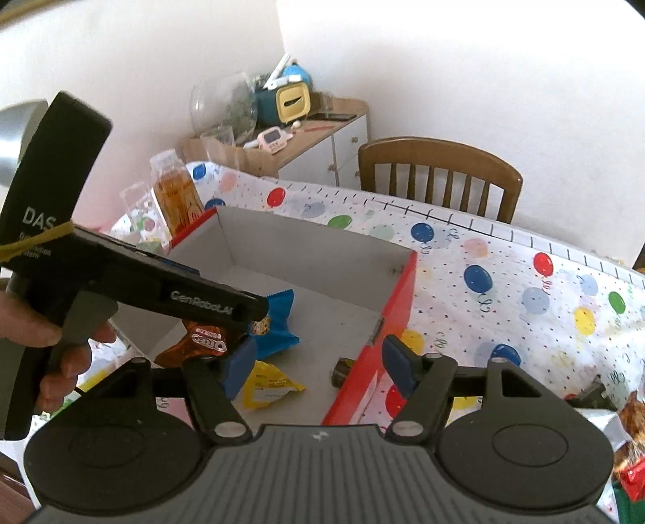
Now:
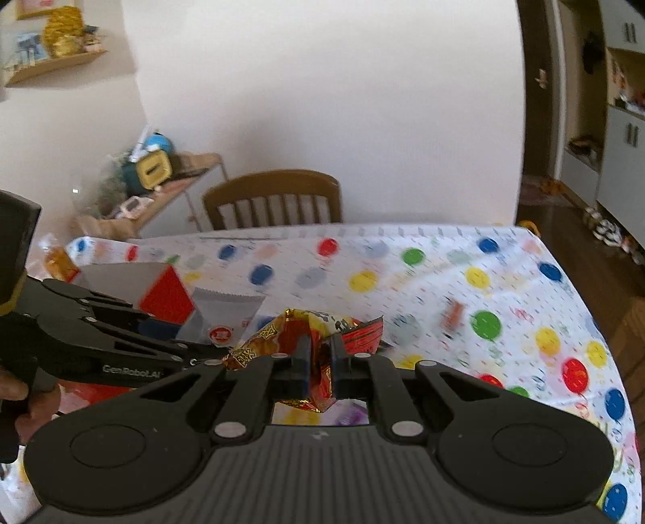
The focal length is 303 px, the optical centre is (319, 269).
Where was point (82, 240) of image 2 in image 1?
[200, 165]
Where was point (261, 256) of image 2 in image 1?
[471, 253]
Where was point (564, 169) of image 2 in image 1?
out of view
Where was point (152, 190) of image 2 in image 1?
[288, 124]
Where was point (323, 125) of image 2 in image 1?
[491, 106]
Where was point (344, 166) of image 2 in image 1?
[502, 155]
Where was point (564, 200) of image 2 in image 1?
out of view
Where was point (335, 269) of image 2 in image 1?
[557, 297]
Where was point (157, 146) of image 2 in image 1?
[299, 77]
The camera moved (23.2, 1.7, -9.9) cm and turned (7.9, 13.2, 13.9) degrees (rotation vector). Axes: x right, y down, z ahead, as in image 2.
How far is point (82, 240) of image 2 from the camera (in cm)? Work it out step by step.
In image 1: (200, 165)
Lens distortion: too large to triangulate
Estimated depth ≈ 65.9 cm
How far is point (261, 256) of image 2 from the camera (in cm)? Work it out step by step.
In image 1: (471, 253)
Lens distortion: too large to triangulate
Estimated depth ≈ 55.5 cm
